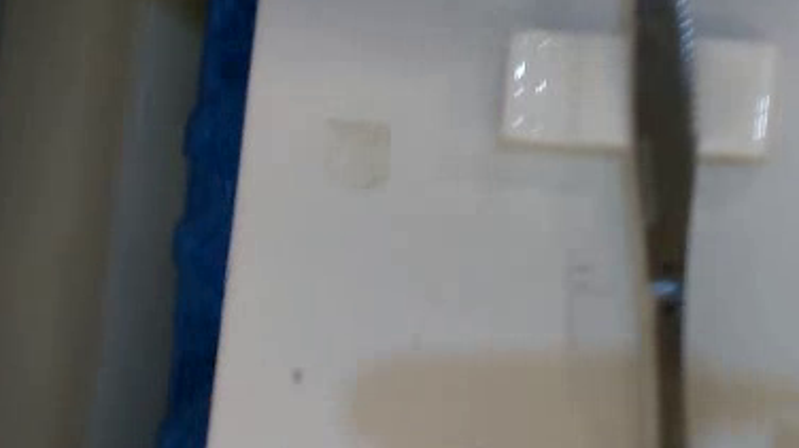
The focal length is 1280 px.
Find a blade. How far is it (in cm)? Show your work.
Pixel: (661, 41)
Opposite edges: (631, 75), (691, 75)
Span in pixels = 691 − 631 = 60 px
Real span ≈ 1.6 cm
Depth = focal length × real span / span in pixels = 1280 × 1.6 / 60 = 34.1 cm
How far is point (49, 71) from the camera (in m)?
0.618
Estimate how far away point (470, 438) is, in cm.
37.3
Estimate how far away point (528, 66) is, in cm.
35.5
